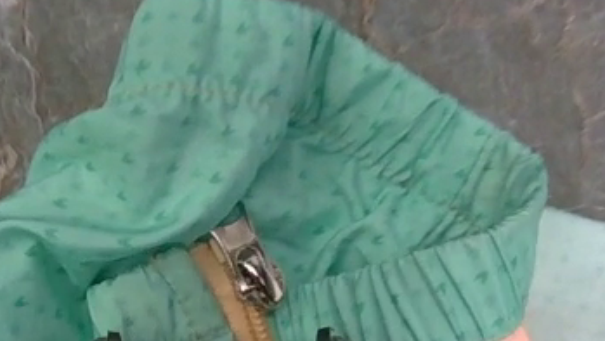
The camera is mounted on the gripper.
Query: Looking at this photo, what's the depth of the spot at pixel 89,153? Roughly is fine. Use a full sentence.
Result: The depth of the spot at pixel 89,153 is 14cm.
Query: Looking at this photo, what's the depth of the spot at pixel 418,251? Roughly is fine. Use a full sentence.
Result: The depth of the spot at pixel 418,251 is 15cm.
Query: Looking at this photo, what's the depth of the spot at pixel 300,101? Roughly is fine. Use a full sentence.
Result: The depth of the spot at pixel 300,101 is 16cm.
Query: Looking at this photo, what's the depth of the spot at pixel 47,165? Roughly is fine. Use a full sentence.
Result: The depth of the spot at pixel 47,165 is 14cm.
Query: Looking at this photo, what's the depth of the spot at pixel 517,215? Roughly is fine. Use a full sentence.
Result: The depth of the spot at pixel 517,215 is 15cm.
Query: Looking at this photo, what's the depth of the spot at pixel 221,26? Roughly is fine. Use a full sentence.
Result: The depth of the spot at pixel 221,26 is 14cm.
